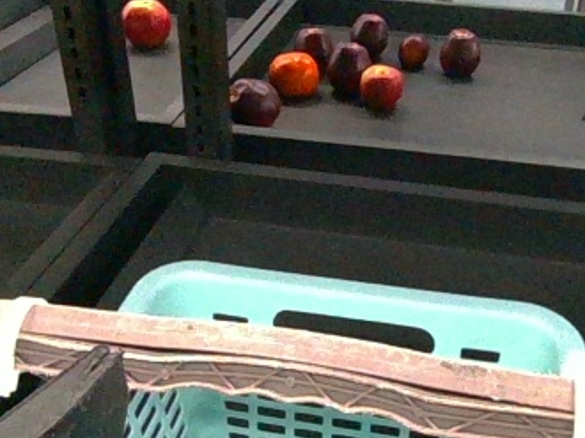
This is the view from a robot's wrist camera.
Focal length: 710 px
In this image, the depth of the handle @ (312, 362) is roughly 26 centimetres.
The distance from the camera to the spot at pixel (408, 109) exceeds that to the spot at pixel (304, 155) by 27 centimetres.
The z-distance from the camera to the spot at pixel (300, 240) is 86 centimetres.
The distance from the camera to the spot at pixel (121, 328) is 28 centimetres.
